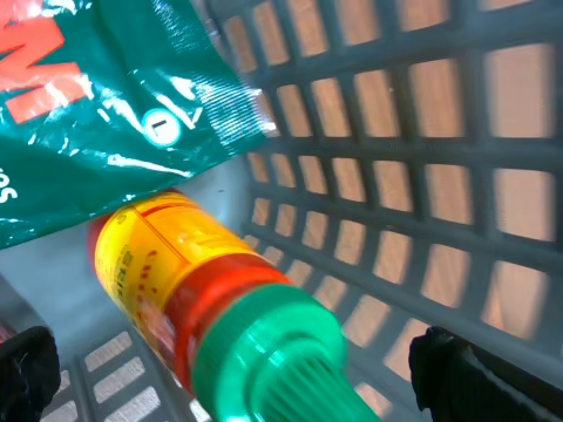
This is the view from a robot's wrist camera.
* **the grey basket at x=412, y=263 forward offset from the jaw tips along the tool axis:** 6.0 centimetres.
* **the green cap at x=269, y=363 distance to camera:** 9.0 centimetres.
* **jaw alignment to the green cap at x=269, y=363:** Right 0.8 centimetres, then down 0.0 centimetres.
* **the grey basket at x=412, y=263 L/R of the fingertips:** Right.
